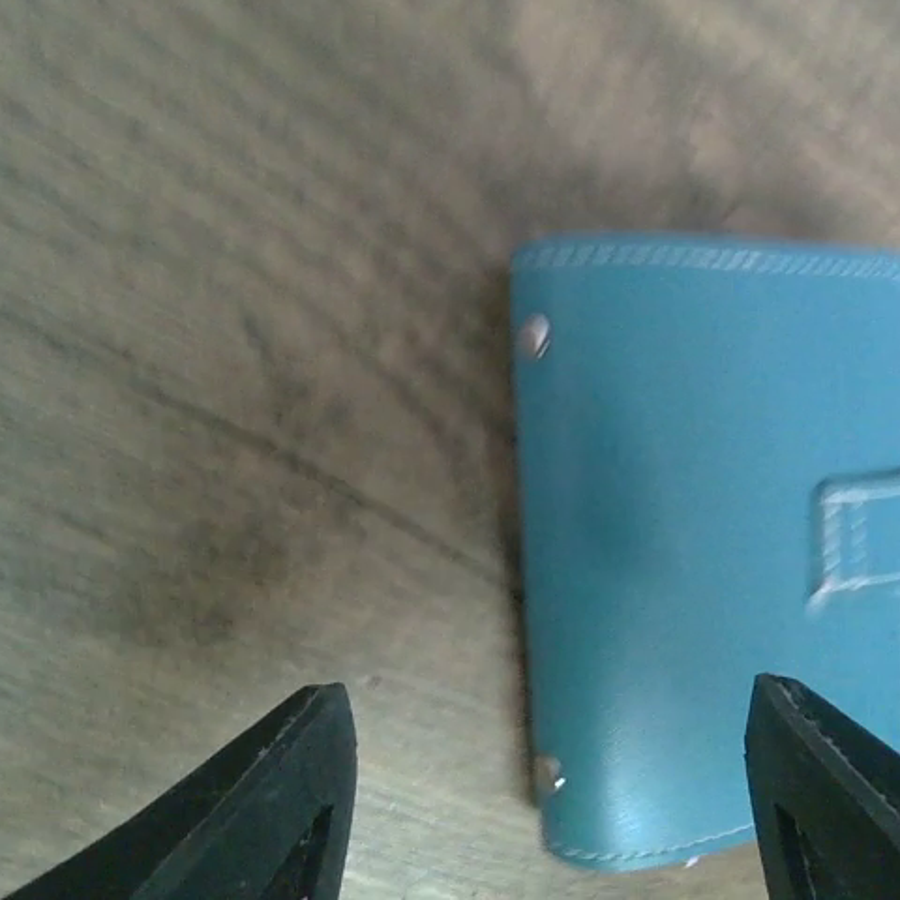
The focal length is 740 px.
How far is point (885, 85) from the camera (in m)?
0.164
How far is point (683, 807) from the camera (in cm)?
12.4
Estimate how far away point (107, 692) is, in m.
0.106
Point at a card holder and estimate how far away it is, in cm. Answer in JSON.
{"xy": [720, 392], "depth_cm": 12.1}
